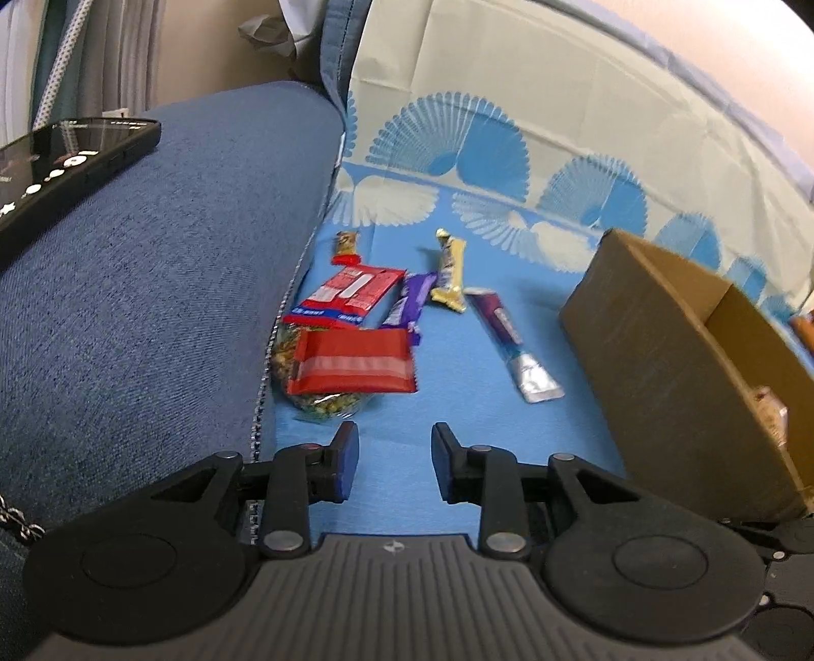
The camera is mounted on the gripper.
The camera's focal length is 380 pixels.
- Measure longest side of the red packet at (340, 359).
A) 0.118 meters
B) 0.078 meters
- B)
